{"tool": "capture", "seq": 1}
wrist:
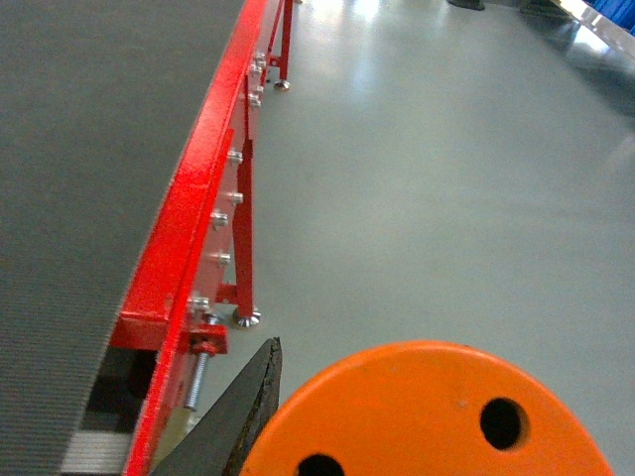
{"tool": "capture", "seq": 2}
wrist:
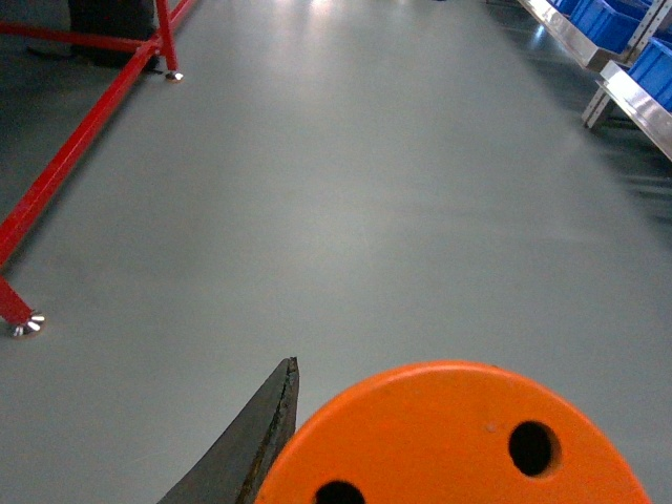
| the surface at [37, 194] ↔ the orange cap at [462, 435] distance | 144.1 centimeters |
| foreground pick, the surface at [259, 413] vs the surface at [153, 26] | the surface at [259, 413] |
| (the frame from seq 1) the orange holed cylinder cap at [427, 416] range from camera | 6.1 centimeters |
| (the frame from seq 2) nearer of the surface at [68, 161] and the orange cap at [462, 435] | the orange cap at [462, 435] |
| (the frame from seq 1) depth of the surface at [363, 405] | 6.3 centimeters |
